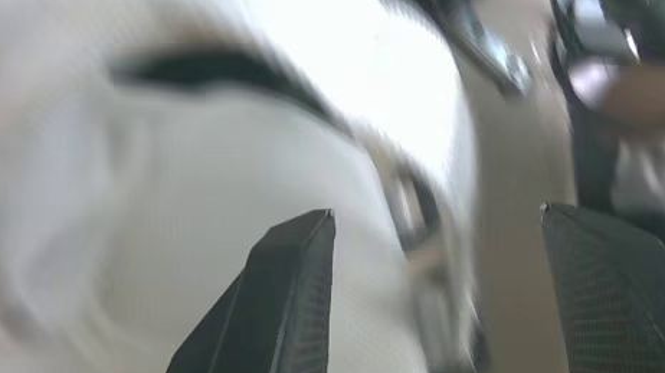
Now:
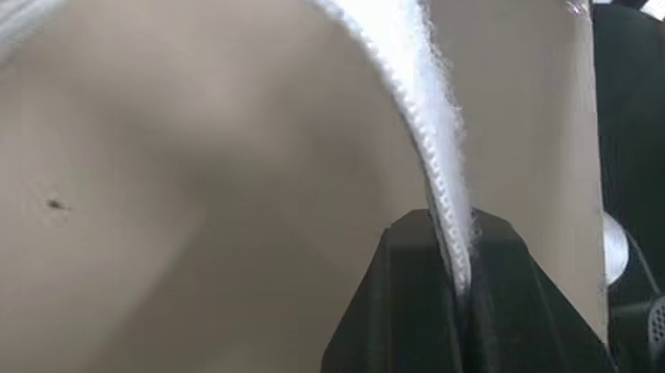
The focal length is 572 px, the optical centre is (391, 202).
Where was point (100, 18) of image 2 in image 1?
hidden
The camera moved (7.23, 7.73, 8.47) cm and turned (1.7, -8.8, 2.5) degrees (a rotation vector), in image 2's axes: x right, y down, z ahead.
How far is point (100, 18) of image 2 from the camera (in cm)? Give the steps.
In image 1: hidden, so can't triangulate
Estimated depth ≈ 12.2 cm
